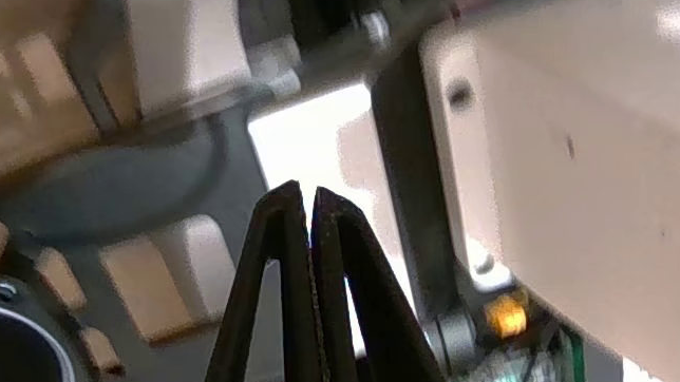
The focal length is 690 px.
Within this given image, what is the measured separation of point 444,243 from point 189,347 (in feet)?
0.438

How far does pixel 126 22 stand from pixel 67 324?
300mm

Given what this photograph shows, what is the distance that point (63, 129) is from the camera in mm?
813

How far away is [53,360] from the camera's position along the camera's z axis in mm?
277

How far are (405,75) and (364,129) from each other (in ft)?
0.092

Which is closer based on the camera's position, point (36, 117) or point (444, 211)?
point (444, 211)

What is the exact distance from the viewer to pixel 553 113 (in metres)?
0.249

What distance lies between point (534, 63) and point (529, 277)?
3.90 inches

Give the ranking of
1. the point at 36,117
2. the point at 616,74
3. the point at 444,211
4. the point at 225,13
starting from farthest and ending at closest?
the point at 36,117
the point at 225,13
the point at 444,211
the point at 616,74

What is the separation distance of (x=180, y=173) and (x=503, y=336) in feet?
0.621

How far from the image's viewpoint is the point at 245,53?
570mm

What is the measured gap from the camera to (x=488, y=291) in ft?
1.133

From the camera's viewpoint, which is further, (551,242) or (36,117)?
(36,117)

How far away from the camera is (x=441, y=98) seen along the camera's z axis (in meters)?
0.288

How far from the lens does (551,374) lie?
1.266 ft

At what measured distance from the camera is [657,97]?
21.7cm

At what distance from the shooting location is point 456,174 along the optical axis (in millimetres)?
303

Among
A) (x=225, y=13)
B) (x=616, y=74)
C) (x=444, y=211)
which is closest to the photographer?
(x=616, y=74)

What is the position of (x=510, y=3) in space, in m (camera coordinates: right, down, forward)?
(0.069, -0.077, 0.298)

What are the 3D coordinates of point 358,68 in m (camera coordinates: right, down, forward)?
(0.007, -0.051, 0.291)

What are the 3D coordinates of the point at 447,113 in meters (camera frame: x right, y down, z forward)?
(0.042, -0.031, 0.290)

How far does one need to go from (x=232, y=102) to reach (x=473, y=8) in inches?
4.21

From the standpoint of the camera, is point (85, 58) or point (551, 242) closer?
point (551, 242)
